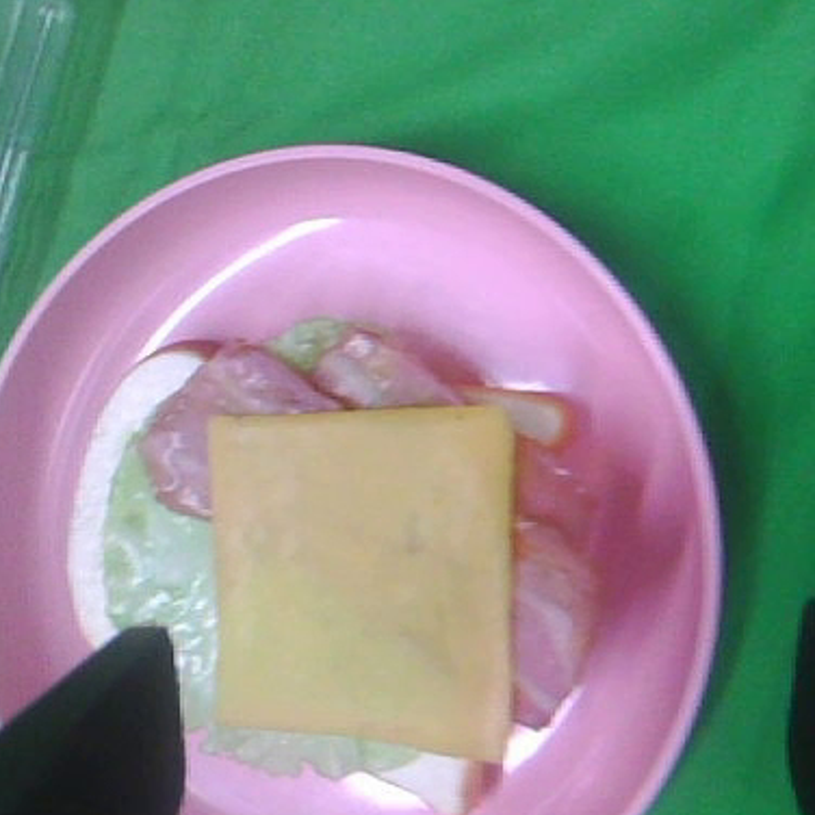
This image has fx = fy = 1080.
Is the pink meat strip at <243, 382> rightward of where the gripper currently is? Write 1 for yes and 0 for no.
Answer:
0
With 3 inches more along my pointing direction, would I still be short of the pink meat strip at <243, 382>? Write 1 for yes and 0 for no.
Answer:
1
